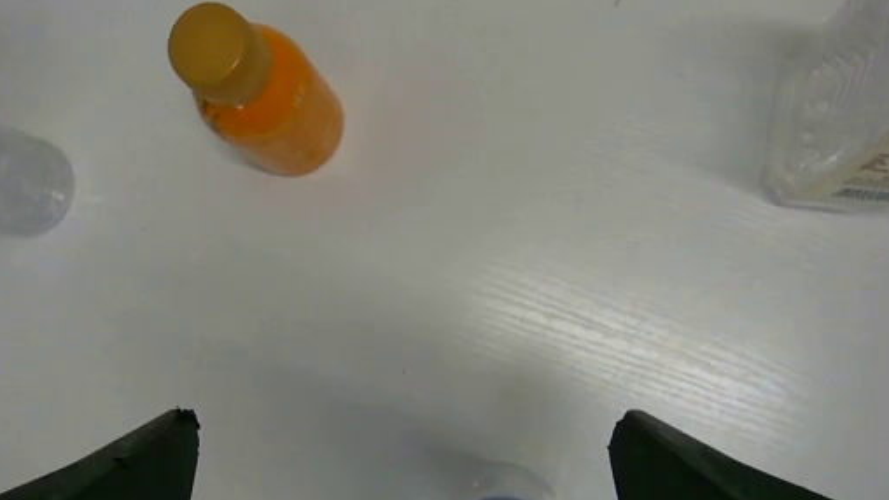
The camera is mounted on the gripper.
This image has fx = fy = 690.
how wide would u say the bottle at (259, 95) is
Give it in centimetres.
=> Approximately 6 centimetres.
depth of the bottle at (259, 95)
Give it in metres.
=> Close to 0.33 metres.
